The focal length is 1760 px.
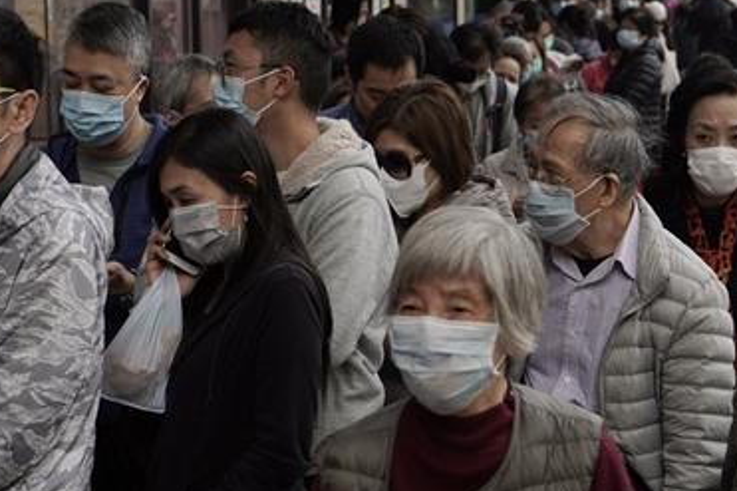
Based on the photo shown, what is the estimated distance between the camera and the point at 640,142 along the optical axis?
14.0 feet

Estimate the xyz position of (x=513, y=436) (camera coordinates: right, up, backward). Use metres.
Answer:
(0.24, -0.32, -2.97)

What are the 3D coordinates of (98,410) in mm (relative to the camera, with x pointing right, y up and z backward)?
(-668, -409, -4397)

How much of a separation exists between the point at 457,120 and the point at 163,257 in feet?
5.00

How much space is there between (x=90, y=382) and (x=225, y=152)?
0.59 metres

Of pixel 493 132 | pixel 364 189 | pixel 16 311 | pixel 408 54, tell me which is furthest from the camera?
pixel 493 132

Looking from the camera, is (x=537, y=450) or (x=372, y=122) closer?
(x=537, y=450)

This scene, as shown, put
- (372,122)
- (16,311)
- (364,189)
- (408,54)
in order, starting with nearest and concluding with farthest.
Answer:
(16,311) → (364,189) → (372,122) → (408,54)

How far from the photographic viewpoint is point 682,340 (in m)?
3.99

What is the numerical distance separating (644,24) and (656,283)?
31.3 ft

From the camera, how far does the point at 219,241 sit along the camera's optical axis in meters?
3.97

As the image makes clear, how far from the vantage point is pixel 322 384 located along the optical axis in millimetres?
4182

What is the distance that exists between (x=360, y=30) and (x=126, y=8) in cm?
177

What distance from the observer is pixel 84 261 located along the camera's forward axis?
383 cm

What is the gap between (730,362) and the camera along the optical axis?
4.01m

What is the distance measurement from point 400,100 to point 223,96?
1.91 ft

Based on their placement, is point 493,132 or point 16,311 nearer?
point 16,311

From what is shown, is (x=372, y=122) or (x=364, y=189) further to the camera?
(x=372, y=122)

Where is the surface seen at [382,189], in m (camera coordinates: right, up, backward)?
(0.04, 0.15, -4.62)

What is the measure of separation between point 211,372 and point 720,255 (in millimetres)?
1970

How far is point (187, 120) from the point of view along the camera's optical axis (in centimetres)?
407

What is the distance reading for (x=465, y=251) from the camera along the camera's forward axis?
300cm

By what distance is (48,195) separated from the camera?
12.7 ft
